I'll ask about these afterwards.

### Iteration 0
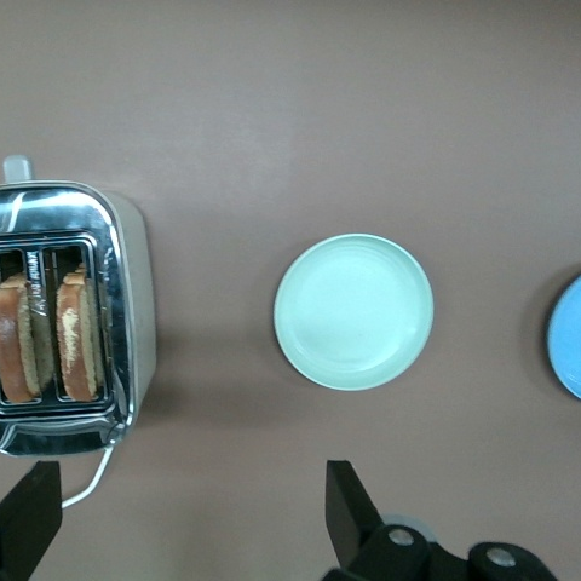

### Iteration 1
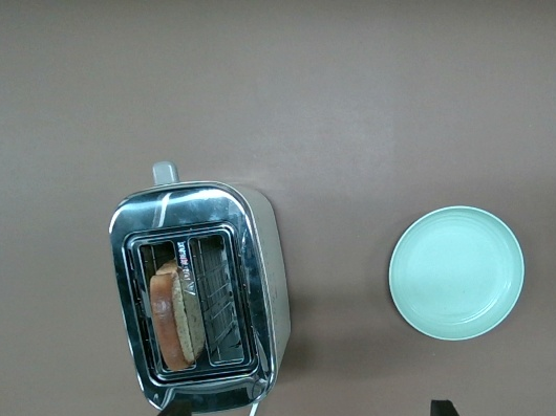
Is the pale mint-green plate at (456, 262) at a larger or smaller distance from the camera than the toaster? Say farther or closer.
Farther.
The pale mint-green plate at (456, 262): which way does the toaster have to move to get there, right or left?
Right.
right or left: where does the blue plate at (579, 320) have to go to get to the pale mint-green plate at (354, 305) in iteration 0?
Left.
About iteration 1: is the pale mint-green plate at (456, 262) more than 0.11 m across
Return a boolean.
True
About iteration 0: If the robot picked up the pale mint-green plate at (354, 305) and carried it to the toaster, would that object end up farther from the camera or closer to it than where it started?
Closer.
